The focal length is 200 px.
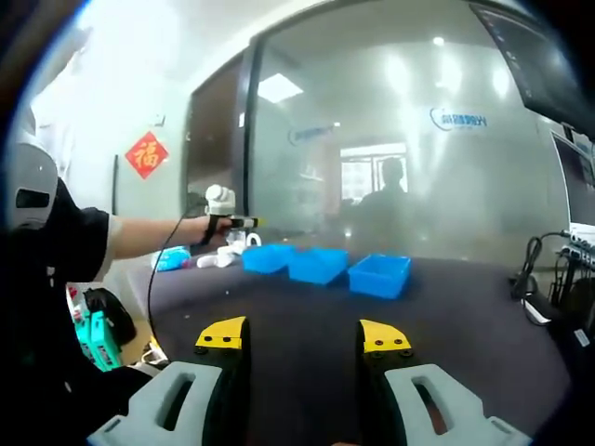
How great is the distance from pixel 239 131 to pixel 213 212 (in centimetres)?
81.4

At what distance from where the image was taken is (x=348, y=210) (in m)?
0.778

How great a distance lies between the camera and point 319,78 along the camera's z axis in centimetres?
74.7

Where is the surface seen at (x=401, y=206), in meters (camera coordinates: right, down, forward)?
(0.342, -0.083, 0.663)

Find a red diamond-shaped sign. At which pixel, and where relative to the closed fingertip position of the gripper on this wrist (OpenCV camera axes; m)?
(147, 154), offset (-1.431, -0.719, 1.092)

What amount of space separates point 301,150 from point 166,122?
1.518 metres

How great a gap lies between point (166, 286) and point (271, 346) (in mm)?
362

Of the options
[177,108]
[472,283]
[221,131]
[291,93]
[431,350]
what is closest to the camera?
[431,350]

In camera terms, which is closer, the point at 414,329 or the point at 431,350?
the point at 431,350

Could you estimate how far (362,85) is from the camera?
65.2cm

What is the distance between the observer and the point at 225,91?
118.6 cm

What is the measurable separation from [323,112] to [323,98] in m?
0.076

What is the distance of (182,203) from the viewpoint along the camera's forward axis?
156.4cm

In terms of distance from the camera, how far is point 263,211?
1.030 metres

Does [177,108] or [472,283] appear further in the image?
[177,108]

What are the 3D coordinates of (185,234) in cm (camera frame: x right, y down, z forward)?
(-27.8, 1.2, 38.7)

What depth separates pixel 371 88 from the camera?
25.01 inches

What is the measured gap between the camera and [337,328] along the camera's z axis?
0.281 meters
